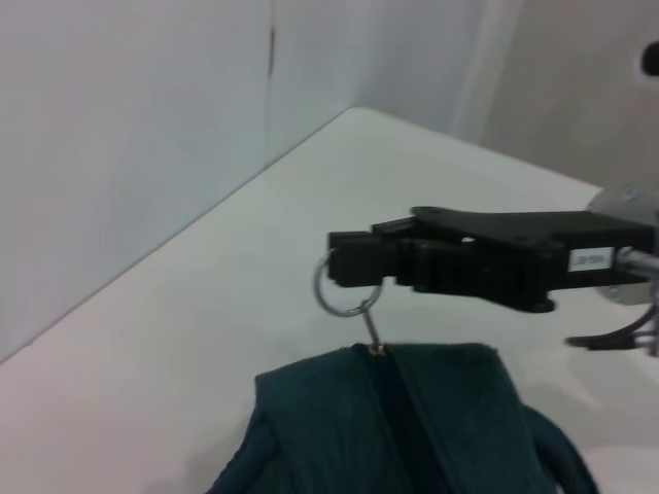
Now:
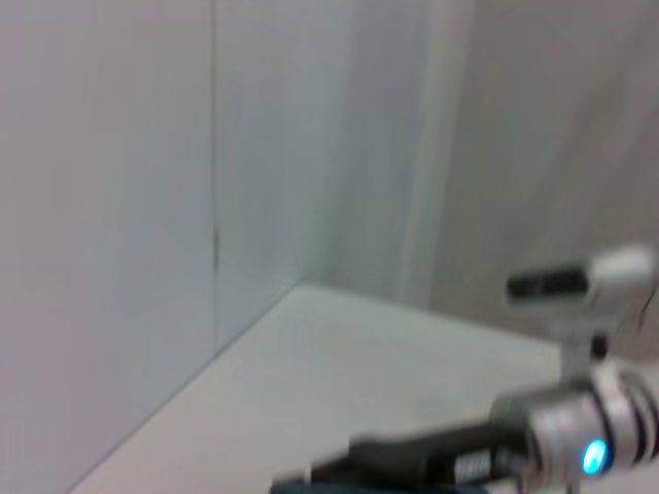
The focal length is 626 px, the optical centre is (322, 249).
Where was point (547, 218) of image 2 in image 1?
[629, 66]
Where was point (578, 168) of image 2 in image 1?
out of view
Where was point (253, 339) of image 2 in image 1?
[302, 159]
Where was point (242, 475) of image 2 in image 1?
[284, 293]
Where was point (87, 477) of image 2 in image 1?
[127, 275]
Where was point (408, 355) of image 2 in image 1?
[464, 195]
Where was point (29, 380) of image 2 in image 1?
[69, 168]
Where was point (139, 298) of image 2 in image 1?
[187, 96]
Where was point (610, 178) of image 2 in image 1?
out of view
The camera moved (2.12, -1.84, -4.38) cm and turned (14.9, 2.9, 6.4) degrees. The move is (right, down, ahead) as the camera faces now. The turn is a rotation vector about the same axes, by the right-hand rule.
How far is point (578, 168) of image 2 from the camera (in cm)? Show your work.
In image 1: out of view, so can't triangulate
Depth by eye ≈ 131.5 cm
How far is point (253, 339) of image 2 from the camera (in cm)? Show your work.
In image 1: (302, 159)
Lens distortion: small
With the camera's turn undone = (302, 159) rotated by (-14.9, -2.9, -6.4) degrees = (269, 327)
Parallax in x = 269 − 253 = 16 px
Pixels from centre = 269 − 322 = -53 px
Depth = (focal length × move right − pixels from centre × move ahead) / parallax = (626 × 2.12 − (-53) × (-4.38)) / 16 = (1327.12 − 232.14) / 16 = 1094.98 / 16 = 68.4 cm
